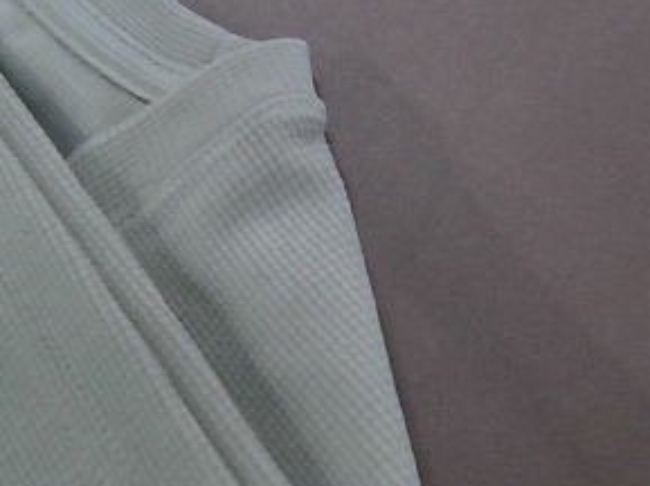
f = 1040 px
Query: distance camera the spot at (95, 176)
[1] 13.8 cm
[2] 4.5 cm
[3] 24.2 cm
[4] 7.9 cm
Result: 3
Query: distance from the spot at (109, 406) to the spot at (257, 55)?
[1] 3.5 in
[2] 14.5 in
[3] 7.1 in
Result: 1
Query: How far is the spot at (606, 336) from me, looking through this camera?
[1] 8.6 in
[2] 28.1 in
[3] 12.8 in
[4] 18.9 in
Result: 1
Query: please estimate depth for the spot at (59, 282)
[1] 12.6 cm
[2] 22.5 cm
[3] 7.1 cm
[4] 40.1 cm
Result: 2
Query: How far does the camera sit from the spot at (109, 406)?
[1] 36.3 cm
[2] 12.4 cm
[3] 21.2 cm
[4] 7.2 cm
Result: 3
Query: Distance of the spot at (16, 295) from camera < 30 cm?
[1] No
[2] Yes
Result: 2
